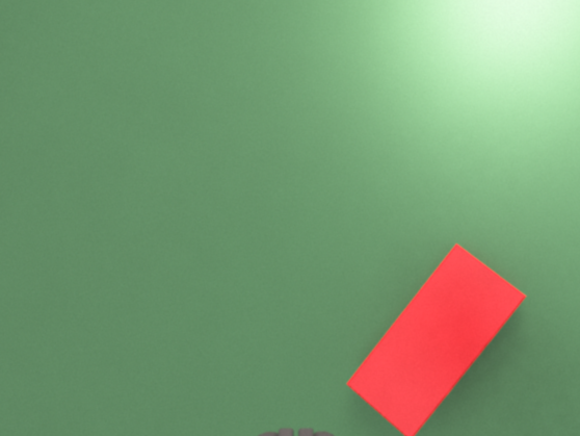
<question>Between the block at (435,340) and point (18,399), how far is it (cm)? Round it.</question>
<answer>33 cm</answer>
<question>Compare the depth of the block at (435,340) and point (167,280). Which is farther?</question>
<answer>point (167,280)</answer>
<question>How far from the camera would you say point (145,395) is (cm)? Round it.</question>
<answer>43 cm</answer>
